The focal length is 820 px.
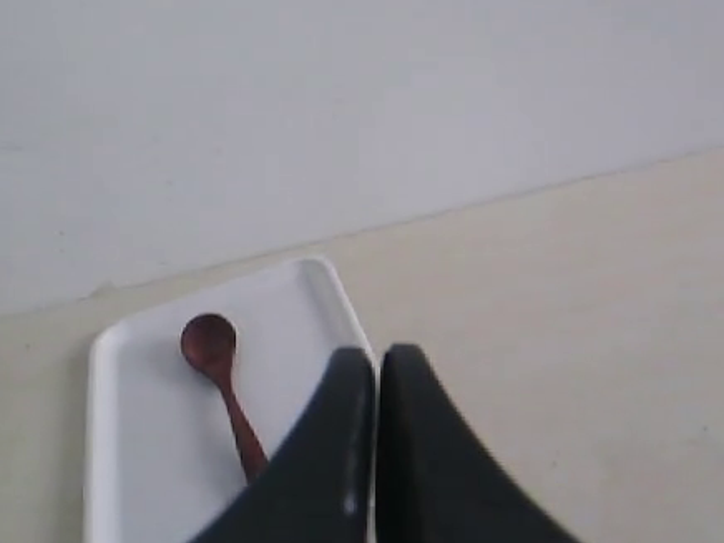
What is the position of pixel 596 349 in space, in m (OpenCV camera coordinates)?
(0.155, 0.051, 0.545)

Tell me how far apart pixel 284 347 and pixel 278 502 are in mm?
542

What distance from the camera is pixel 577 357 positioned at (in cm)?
54.2

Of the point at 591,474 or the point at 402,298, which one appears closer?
the point at 591,474

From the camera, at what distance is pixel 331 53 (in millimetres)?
615

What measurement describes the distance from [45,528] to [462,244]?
1.178ft

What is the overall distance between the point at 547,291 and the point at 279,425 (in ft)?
0.70

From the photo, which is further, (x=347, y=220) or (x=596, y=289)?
(x=347, y=220)

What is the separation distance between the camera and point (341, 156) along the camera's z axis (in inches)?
26.48

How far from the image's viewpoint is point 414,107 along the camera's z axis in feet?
2.14

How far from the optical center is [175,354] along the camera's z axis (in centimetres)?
64.2

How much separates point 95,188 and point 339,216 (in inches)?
7.92

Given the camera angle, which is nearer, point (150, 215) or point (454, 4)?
point (454, 4)

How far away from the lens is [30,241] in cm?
68.5

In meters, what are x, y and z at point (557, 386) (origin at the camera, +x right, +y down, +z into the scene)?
(0.124, 0.072, 0.527)

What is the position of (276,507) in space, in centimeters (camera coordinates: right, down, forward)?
(-0.8, 2.2, 7.9)

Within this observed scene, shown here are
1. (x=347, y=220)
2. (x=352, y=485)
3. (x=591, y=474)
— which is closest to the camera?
(x=352, y=485)

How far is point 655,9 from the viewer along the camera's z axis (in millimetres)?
617

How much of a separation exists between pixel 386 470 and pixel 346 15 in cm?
53.8

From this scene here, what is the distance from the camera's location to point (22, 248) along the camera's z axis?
2.259 feet

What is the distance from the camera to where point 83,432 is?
594 millimetres

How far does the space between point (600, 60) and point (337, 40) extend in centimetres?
21.2

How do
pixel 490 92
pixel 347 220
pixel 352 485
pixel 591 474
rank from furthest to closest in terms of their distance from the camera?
pixel 347 220
pixel 490 92
pixel 591 474
pixel 352 485
